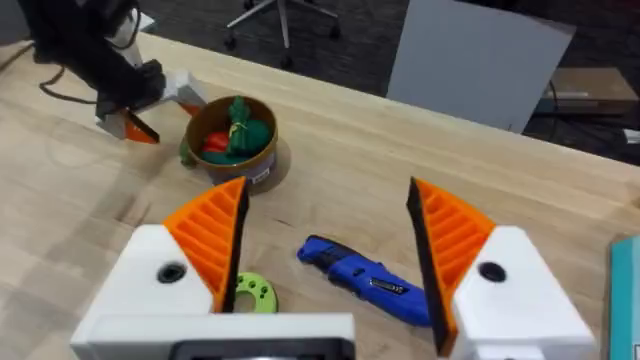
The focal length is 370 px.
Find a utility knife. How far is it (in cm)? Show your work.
Position in the image: (365, 280)
Opposite edges: (359, 296), (378, 262)
Span in the image = √((378 - 359)² + (296 - 262)²) = 39 px
Actual span ≈ 5.3 cm
Distance from the camera = focal length × actual span / span in the image = 370 × 5.3 / 39 = 50.3 cm
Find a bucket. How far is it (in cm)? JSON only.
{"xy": [232, 140], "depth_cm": 55.1}
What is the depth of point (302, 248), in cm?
52.7
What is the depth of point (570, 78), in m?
1.85
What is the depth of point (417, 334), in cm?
49.8
